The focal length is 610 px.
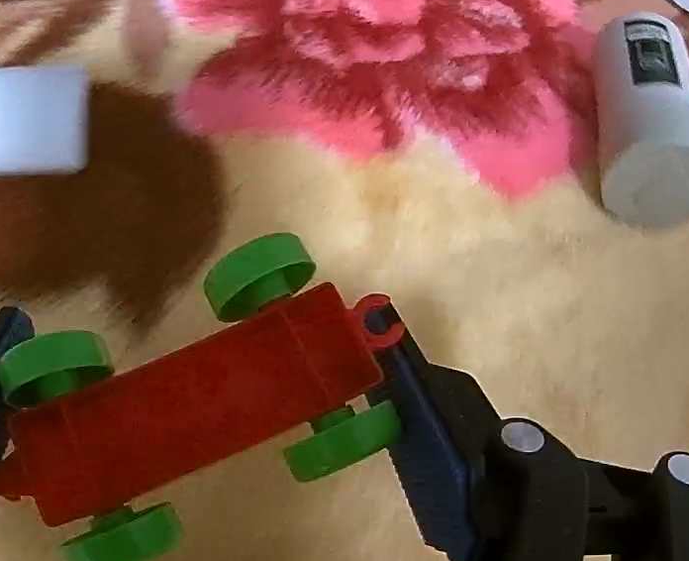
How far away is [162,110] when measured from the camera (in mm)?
186

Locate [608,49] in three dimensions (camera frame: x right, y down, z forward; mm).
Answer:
(113, -87, 223)

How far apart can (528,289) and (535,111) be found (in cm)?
8.3

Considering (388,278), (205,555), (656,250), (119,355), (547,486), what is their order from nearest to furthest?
1. (547,486)
2. (205,555)
3. (119,355)
4. (388,278)
5. (656,250)

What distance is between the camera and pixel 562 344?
0.586 ft

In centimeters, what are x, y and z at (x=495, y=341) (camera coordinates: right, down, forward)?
(4.5, 1.9, 17.6)

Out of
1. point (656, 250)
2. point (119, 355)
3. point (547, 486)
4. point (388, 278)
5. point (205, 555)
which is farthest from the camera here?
point (656, 250)

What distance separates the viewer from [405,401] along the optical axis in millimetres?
99

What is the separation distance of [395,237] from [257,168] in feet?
0.16

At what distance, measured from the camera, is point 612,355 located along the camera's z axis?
177 millimetres

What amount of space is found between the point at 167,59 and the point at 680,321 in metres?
0.20

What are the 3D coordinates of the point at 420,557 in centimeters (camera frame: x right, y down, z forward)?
(2.0, 6.3, 13.0)

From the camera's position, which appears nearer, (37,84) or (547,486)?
(547,486)

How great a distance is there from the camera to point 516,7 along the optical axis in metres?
0.26

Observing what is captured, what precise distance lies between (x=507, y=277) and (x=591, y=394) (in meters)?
0.05

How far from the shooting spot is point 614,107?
206 millimetres

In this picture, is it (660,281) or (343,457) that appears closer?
(343,457)

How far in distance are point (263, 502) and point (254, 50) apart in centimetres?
15.3

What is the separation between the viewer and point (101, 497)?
0.275 feet

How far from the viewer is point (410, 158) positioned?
0.20 metres

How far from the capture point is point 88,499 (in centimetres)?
8.3

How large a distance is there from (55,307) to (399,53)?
0.513ft

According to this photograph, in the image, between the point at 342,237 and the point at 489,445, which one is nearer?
the point at 489,445
